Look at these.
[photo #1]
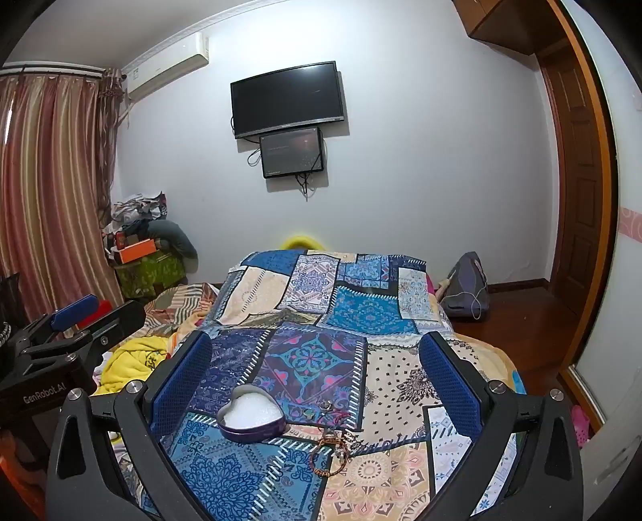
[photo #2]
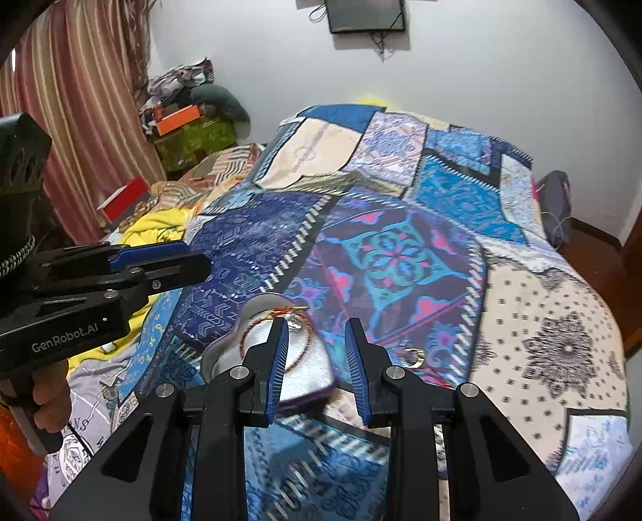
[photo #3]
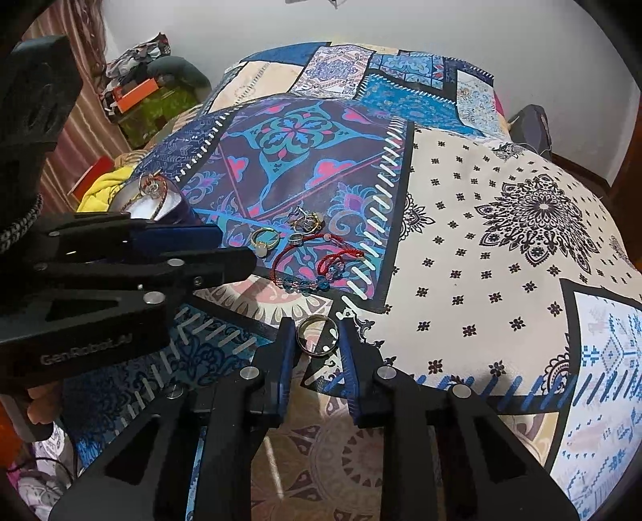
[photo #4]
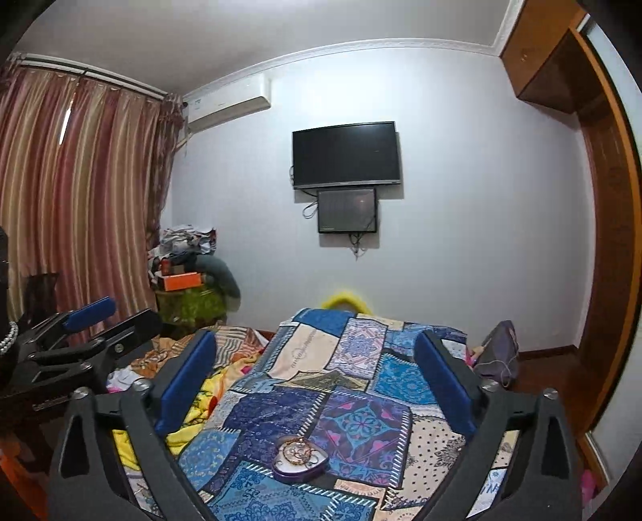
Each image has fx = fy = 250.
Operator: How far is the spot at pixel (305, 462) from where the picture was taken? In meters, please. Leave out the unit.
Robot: 0.32
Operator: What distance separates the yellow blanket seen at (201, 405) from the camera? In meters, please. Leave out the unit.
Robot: 0.58
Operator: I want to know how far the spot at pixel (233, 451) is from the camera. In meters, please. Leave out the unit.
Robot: 0.37
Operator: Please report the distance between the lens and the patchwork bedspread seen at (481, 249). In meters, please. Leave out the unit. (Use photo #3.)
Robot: 0.12
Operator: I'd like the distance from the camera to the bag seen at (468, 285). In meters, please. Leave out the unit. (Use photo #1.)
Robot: 1.34
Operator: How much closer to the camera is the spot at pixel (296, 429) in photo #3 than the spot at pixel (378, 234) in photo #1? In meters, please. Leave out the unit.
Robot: 1.50
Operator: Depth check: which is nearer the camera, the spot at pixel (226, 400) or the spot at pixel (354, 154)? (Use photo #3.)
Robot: spot at pixel (226, 400)
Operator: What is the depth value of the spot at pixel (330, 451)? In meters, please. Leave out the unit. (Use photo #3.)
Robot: 0.09
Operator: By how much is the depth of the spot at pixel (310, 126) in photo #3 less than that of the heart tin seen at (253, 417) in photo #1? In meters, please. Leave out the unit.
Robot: 0.10
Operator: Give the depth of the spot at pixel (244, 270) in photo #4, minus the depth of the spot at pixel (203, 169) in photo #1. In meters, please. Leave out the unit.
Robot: 0.32
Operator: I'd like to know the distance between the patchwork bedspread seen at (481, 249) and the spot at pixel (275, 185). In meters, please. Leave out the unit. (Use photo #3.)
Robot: 0.16
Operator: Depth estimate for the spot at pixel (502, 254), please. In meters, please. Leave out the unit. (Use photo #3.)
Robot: 0.11
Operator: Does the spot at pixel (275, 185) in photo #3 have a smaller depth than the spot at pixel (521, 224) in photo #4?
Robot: yes
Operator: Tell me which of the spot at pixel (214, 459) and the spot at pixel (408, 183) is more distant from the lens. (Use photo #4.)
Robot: spot at pixel (408, 183)
